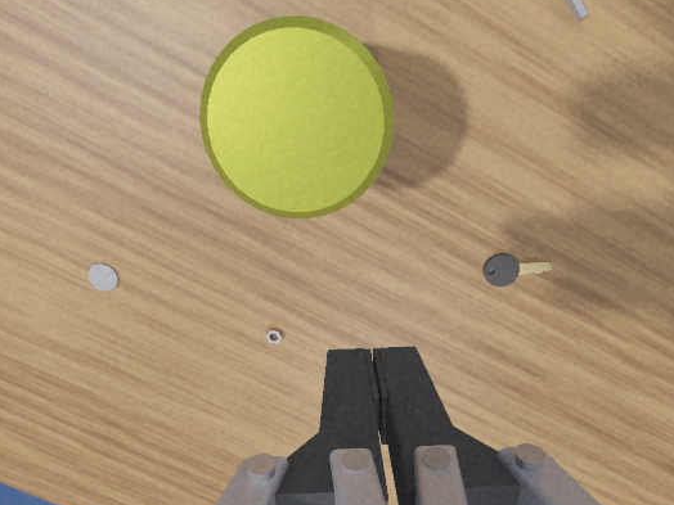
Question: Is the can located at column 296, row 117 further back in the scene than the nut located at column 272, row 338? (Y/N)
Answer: N

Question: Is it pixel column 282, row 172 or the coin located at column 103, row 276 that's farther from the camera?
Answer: coin located at column 103, row 276

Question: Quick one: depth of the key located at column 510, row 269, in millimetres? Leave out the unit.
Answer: 312

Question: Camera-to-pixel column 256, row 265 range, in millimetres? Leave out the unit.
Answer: 321

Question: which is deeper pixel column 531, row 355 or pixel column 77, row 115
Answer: pixel column 531, row 355

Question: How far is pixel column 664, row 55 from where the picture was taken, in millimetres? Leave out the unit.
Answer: 270

